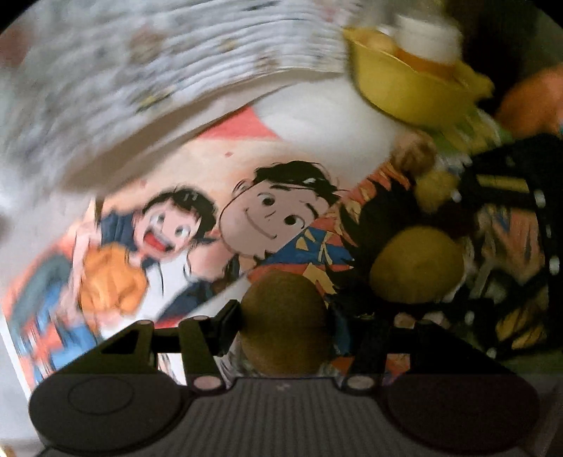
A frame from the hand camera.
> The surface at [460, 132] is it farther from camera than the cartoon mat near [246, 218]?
Yes
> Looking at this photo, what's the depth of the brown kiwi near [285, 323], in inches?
5.2 inches
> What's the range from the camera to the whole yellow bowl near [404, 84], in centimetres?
23.6 centimetres
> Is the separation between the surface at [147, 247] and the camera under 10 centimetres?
No
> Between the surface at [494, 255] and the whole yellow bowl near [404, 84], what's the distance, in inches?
8.4 inches
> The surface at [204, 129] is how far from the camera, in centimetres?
25.7 centimetres
